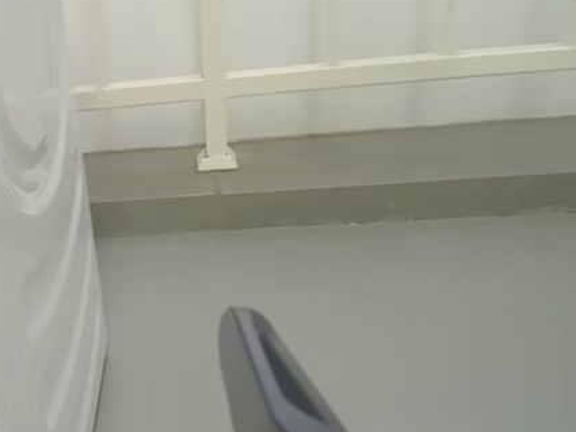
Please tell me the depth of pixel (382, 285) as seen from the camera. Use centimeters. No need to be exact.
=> Roughly 107cm
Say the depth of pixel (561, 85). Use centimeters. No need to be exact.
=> Roughly 149cm
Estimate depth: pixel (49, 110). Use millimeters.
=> Roughly 605mm
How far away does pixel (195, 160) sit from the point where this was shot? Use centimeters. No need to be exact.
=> Roughly 131cm
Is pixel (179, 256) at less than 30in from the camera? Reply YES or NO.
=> NO
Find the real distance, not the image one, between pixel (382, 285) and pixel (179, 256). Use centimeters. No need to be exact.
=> Roughly 32cm
